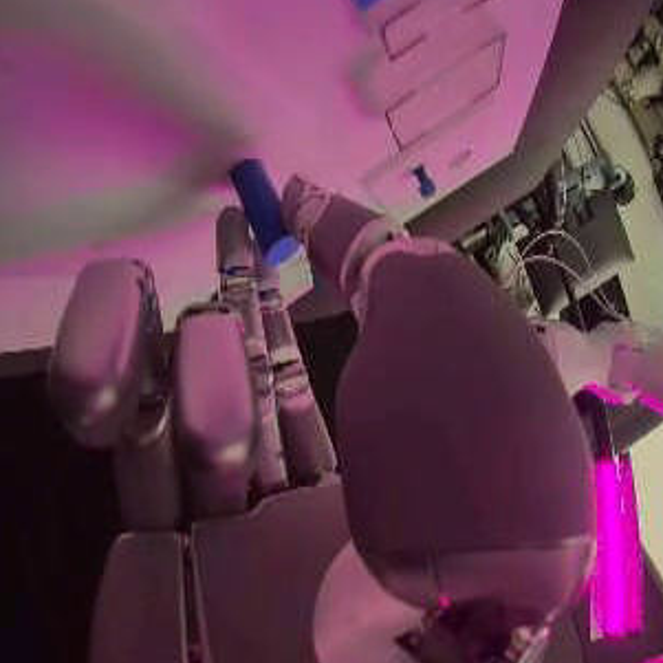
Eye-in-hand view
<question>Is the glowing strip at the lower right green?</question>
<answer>No, it isn't green.</answer>
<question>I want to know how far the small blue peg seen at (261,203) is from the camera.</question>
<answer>12.2 centimeters</answer>
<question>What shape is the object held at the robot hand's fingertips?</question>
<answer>It is a cylinder.</answer>
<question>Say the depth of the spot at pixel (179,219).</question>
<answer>14.1 centimeters</answer>
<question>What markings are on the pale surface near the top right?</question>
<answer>Thin, dark, angular outlines</answer>
